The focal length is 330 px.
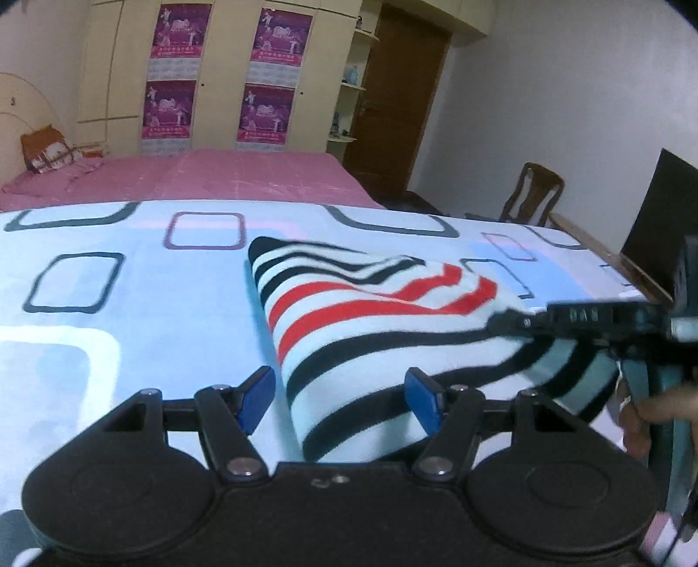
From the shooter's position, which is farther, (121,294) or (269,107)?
(269,107)

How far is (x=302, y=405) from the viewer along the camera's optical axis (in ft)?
0.546

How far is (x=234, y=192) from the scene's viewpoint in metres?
1.154

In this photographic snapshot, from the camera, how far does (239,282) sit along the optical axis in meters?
0.324

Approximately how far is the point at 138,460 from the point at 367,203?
1.354 metres

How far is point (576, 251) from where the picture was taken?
0.731 m

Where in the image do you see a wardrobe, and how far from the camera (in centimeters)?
[218,74], 182.2 centimeters

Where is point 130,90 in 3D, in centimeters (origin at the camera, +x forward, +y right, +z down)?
(160.8, -152.1, -148.2)

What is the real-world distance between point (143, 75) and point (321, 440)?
259.8cm

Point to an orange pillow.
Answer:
[46,148]

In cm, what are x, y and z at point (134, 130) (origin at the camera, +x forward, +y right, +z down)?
(180.5, -153.1, -122.4)

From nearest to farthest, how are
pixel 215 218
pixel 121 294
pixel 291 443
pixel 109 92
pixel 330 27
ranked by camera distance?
1. pixel 291 443
2. pixel 121 294
3. pixel 215 218
4. pixel 109 92
5. pixel 330 27

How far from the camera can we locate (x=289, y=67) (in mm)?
1971

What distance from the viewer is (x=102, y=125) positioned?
5.447ft

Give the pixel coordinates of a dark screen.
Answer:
(663, 218)

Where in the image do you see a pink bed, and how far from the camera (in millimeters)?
(196, 175), 1268 millimeters

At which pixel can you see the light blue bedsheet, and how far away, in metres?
[131, 314], 0.250 metres

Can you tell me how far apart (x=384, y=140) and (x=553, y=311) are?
3.293 meters

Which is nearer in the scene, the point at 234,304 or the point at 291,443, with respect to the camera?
the point at 291,443

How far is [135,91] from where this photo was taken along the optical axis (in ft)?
5.364

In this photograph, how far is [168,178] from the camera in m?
1.204

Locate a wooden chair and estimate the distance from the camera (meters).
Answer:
(532, 192), 2.067 meters

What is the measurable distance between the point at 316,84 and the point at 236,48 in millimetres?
694
